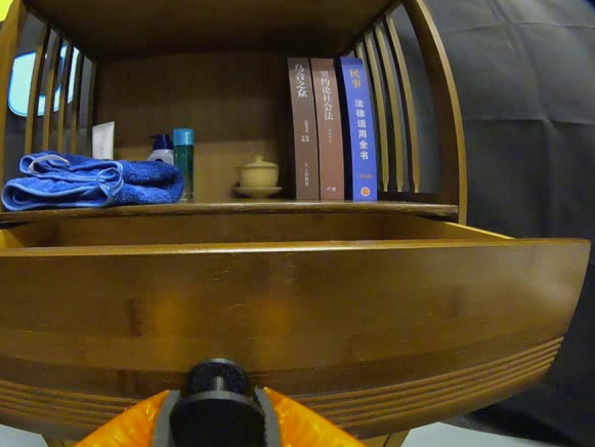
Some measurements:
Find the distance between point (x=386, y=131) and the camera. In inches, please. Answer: approximately 19.8 in
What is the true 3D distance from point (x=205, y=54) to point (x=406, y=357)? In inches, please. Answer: approximately 27.6 in
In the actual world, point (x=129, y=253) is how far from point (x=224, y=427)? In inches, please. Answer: approximately 3.5 in
